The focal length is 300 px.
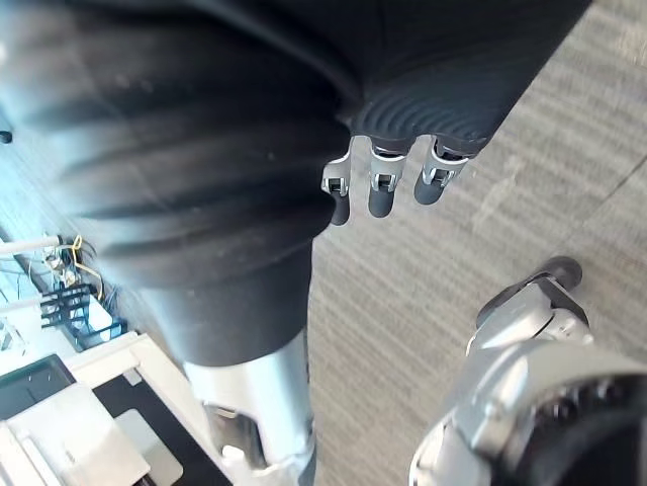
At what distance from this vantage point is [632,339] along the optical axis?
21.84 inches

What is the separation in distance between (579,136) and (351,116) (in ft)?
2.070

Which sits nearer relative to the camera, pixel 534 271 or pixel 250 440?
pixel 250 440

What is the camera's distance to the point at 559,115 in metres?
0.508

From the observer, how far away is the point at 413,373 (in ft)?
2.590

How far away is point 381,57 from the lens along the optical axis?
6.8 centimetres

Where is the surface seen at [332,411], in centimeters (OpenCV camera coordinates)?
(5.2, 50.3, 98.5)

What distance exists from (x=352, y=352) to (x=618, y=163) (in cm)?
69.1

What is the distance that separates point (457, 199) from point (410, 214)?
3.70 inches

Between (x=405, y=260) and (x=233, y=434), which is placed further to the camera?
(x=405, y=260)

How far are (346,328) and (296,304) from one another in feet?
2.661

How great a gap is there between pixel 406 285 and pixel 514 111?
1.295ft

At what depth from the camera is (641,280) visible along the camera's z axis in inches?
20.85

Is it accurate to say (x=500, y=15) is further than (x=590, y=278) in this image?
No

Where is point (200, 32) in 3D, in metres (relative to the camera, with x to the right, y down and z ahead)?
(-0.018, -0.034, 0.047)

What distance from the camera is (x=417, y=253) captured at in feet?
2.236

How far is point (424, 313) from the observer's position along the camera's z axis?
2.370ft

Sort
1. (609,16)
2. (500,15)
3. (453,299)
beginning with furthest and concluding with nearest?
(453,299), (609,16), (500,15)

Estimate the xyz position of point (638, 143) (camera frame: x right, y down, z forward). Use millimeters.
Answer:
(507, -177, 466)

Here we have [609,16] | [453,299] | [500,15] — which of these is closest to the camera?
[500,15]

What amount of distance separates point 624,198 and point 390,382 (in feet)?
2.082

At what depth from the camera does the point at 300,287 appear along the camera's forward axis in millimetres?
70

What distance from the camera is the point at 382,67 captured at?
0.232ft
